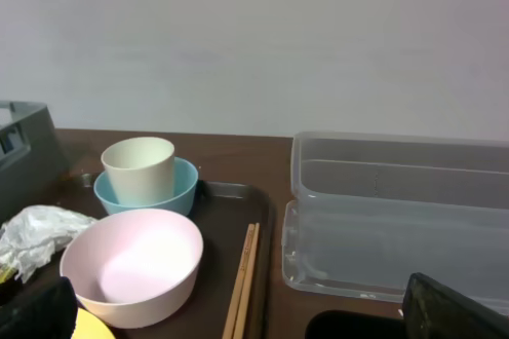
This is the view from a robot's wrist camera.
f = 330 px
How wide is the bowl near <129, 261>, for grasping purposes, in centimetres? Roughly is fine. 12 centimetres
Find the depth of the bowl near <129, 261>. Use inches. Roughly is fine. 13 inches
